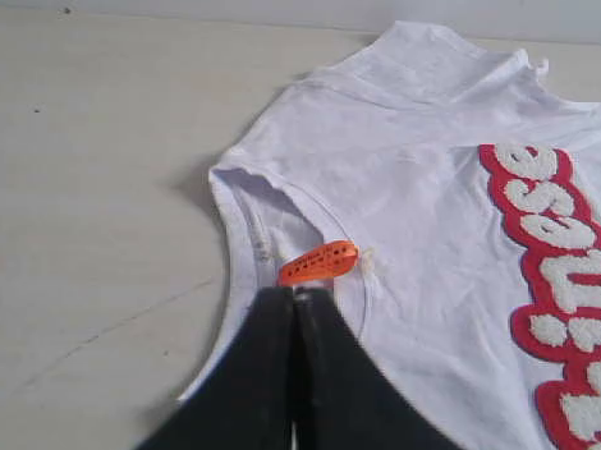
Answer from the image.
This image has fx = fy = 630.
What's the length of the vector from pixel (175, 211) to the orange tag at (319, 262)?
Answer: about 0.110 m
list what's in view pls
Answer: white garment, small orange piece, dark gripper, wooden surface
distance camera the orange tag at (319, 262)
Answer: about 0.359 m
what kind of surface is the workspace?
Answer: light wood tabletop
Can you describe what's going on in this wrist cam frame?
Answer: A white garment with puffy red and white lettering is spread out on a pale wooden surface. A small orange piece sits at its neck opening, and the dark gripper reaches in from the bottom of the frame towards it.
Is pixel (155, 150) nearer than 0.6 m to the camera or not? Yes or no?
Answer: yes
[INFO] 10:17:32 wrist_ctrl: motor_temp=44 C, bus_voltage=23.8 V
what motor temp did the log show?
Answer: The motor temp was 44 C.
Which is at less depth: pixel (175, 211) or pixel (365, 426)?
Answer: pixel (365, 426)
